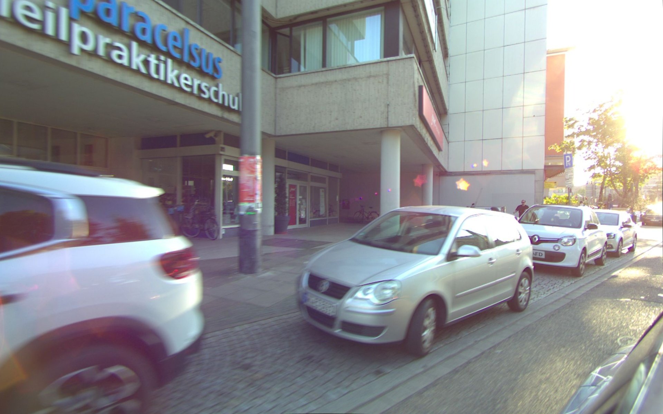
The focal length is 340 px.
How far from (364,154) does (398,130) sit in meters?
5.91

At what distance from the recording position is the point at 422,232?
559 centimetres

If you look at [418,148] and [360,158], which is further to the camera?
[360,158]

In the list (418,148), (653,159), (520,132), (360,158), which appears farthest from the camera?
(653,159)

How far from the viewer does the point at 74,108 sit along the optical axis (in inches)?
343

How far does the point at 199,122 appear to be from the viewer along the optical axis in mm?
10184

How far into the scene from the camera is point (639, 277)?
7341mm

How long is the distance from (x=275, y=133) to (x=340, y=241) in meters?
8.03

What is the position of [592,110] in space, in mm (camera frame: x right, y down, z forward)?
(27352, -9202, 35338)

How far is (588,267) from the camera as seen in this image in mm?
8345

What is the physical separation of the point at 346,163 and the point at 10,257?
1933 cm

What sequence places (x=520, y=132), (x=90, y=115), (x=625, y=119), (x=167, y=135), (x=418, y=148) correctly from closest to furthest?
1. (x=90, y=115)
2. (x=167, y=135)
3. (x=418, y=148)
4. (x=520, y=132)
5. (x=625, y=119)

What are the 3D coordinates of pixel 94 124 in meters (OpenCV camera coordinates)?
(-7.23, -2.34, 10.64)

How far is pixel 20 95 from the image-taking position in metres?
7.74

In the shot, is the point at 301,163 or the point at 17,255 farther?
the point at 301,163

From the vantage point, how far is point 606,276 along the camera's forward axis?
295 inches

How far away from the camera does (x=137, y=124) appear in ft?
34.6

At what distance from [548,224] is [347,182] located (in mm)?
19822

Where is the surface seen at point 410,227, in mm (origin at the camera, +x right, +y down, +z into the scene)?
(1327, 381, 5448)

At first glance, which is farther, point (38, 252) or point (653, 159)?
point (653, 159)

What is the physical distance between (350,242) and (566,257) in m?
5.77

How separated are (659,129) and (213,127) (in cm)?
4107

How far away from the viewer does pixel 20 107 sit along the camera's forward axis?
8726 millimetres
